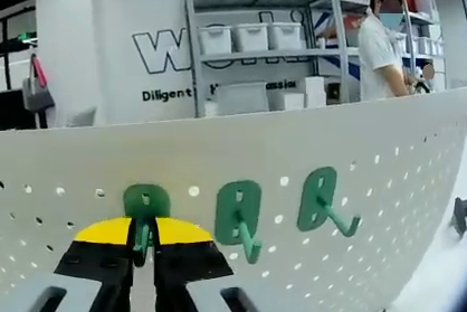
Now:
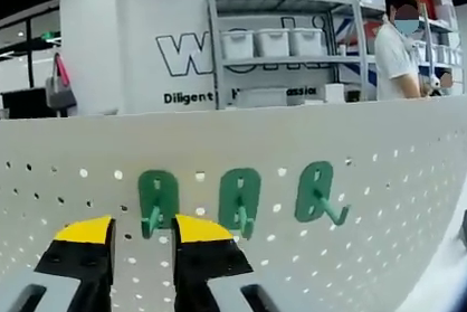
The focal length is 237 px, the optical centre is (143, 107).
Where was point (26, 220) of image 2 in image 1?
[4, 240]
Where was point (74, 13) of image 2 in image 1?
[49, 13]
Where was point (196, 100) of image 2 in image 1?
[174, 96]
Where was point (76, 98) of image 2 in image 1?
[54, 99]
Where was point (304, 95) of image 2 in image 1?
[284, 89]
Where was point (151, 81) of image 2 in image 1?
[128, 79]
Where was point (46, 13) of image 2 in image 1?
[22, 14]
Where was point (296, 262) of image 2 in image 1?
[298, 269]
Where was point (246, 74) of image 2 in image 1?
[224, 69]
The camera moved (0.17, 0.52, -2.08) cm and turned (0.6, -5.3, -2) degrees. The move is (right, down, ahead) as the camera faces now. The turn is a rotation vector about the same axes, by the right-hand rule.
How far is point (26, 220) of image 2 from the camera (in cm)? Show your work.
Same point in image 1: (4, 240)
Lens distortion: too large to triangulate
Depth by eye: about 18.1 cm
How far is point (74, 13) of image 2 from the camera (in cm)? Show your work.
Same point in image 1: (49, 13)
Lens distortion: too large to triangulate
Depth by eye: about 244.7 cm
